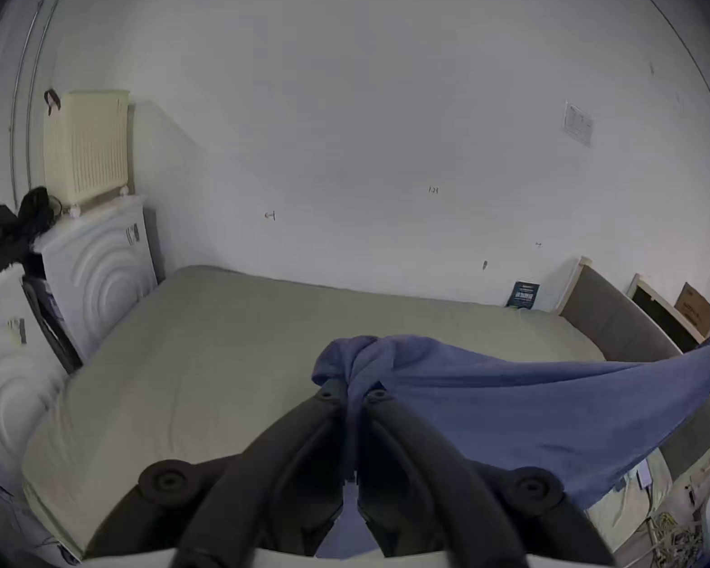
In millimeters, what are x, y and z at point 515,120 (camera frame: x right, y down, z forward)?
(655, -660, 767)

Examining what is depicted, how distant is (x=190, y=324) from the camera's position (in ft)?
2.429

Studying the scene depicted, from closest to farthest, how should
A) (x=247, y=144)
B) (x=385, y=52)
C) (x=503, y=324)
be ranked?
(x=385, y=52) → (x=247, y=144) → (x=503, y=324)

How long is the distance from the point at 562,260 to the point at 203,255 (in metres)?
1.834

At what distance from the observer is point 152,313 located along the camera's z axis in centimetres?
73.3

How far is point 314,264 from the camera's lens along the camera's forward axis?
110.3 cm

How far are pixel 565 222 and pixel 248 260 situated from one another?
155.2cm

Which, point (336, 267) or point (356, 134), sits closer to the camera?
point (356, 134)

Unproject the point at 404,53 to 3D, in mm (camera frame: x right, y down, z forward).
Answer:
(183, -832, 667)

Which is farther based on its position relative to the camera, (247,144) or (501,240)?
(501,240)

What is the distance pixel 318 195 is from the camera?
0.954 meters

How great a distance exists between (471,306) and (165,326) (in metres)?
1.249

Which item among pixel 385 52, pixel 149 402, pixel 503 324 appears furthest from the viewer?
pixel 503 324

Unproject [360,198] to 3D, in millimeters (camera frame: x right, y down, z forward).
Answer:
(20, -331, 961)

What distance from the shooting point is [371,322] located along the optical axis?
925 millimetres

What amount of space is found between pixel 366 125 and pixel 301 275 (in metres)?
0.684

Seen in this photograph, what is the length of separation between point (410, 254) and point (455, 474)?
1.062m

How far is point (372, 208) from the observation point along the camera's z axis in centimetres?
97.9

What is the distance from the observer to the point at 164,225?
1006 millimetres

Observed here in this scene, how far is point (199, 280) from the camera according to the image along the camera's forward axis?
968 millimetres

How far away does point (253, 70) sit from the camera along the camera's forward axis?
69.2 centimetres

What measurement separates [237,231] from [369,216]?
0.575 m

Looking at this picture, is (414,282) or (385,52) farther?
(414,282)
